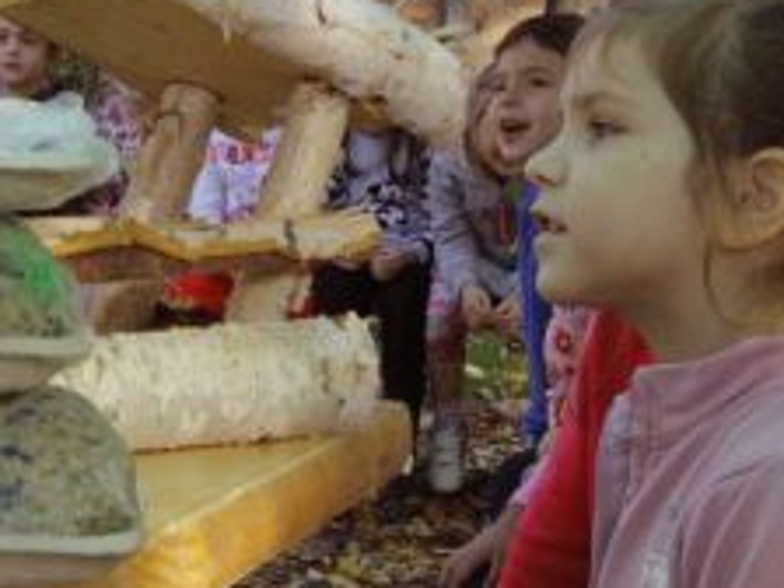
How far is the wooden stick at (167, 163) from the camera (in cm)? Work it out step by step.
Opposite edges: (192, 85), (146, 223)
True span ≈ 19.0 cm
Span in pixels = √((192 - 146)² + (223 - 85)²) = 145 px
Focal length ≈ 2170 px
Depth = focal length × true span / span in pixels = 2170 × 19.0 / 145 = 284.3 cm
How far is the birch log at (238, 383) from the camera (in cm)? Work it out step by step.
Opposite edges: (56, 381), (379, 354)
True span ≈ 35.7 cm
Span in pixels = √((379 - 56)² + (381 - 354)²) = 324 px
Depth = focal length × true span / span in pixels = 2170 × 35.7 / 324 = 239.1 cm
